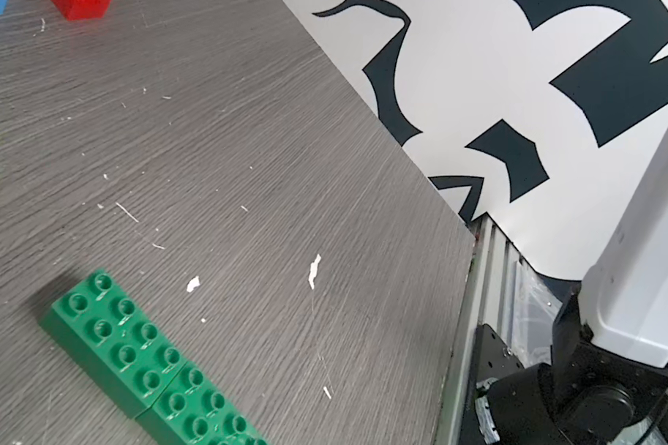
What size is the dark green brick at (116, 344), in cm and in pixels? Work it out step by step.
Physical size: about 6.3 cm
Opposite edges: (67, 292), (162, 392)
Apparent size = sqrt((162 - 67)^2 + (392 - 292)^2) = 138 px
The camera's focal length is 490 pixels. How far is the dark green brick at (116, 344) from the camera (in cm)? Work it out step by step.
Distance = focal length * physical size / apparent size = 490 * 6.3 / 138 = 22.4 cm
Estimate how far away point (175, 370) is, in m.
0.250
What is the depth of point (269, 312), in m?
0.340
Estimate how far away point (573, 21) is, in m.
0.567
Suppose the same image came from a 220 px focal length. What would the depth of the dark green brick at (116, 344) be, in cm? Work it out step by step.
Distance = focal length * physical size / apparent size = 220 * 6.3 / 138 = 10.0 cm
